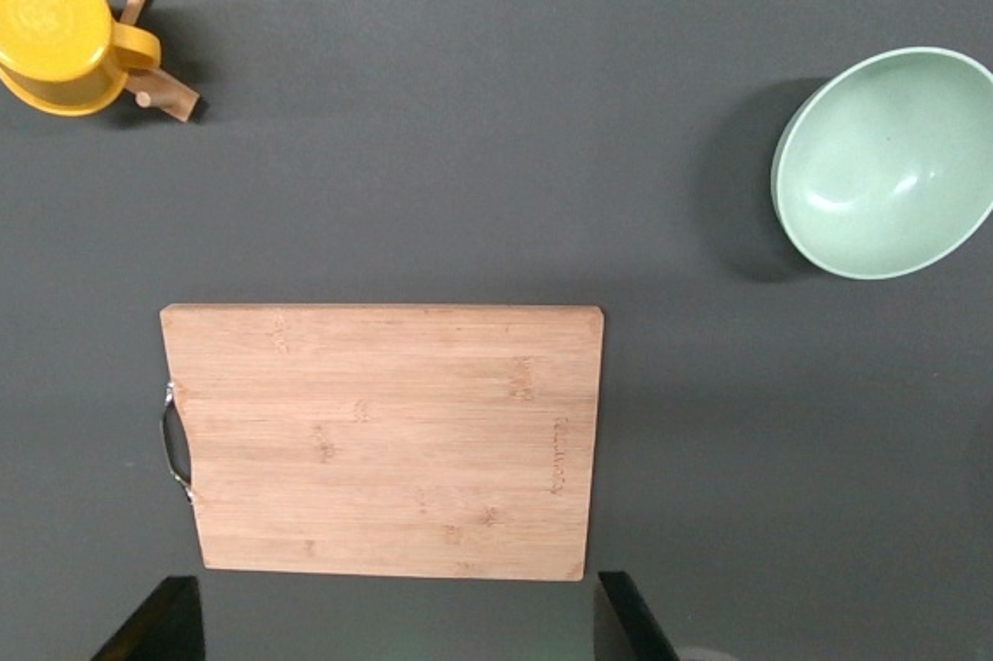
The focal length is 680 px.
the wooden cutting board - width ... 32.2cm
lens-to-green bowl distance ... 43.8cm
